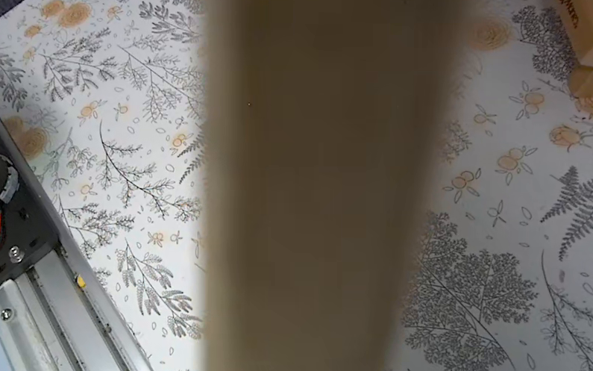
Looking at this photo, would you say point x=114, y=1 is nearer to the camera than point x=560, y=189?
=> No.
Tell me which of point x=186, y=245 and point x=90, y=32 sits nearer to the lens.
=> Point x=186, y=245.
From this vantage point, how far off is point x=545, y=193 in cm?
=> 37.9 cm.
